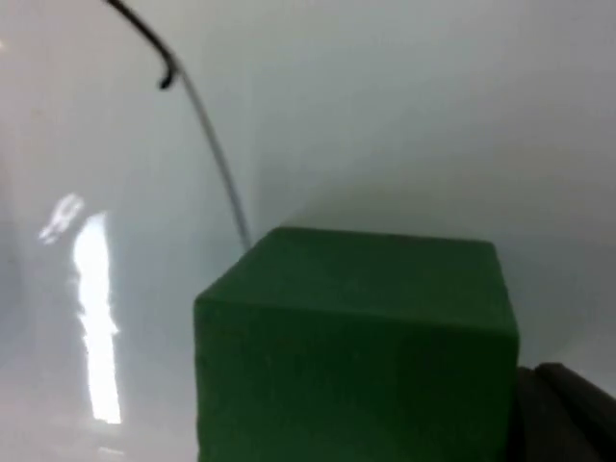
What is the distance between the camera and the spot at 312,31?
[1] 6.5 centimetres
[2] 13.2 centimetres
[2] 13.2 centimetres
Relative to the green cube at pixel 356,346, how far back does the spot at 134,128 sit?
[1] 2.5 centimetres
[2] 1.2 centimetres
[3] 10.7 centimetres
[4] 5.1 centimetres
[4] 5.1 centimetres
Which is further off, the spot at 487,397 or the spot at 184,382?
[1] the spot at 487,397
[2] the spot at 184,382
[2] the spot at 184,382
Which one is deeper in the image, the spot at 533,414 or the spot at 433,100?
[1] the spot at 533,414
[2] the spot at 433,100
[2] the spot at 433,100
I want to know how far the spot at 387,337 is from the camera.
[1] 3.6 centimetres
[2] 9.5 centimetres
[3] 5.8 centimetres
[2] 9.5 centimetres
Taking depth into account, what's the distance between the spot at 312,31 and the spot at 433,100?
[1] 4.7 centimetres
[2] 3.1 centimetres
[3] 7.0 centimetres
[2] 3.1 centimetres
